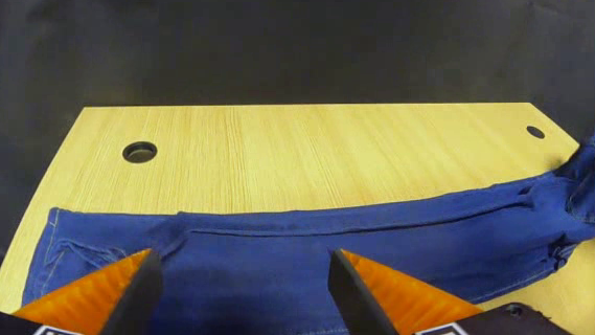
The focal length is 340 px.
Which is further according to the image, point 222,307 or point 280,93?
point 280,93

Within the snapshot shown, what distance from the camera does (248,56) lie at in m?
0.54

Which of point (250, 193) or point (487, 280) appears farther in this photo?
point (250, 193)

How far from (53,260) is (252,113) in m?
0.46

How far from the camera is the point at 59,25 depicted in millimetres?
409

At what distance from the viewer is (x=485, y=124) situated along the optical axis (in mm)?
707

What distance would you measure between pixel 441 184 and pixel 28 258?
0.62 metres

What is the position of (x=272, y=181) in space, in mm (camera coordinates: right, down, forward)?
(-37, 24, 500)

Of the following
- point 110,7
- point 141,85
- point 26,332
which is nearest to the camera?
point 26,332

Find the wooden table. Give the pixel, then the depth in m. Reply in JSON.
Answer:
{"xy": [305, 142], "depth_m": 0.582}

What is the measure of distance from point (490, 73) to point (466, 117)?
134mm

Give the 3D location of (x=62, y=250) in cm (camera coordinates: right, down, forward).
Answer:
(-27.0, 12.6, 31.7)

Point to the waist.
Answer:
[593, 174]

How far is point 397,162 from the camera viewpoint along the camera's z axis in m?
0.57

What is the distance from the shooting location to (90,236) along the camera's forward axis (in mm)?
349

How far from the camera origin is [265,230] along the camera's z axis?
0.41 metres

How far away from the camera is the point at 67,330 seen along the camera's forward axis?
0.07m

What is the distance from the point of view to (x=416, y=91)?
0.68 m

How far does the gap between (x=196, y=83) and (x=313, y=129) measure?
0.781 ft
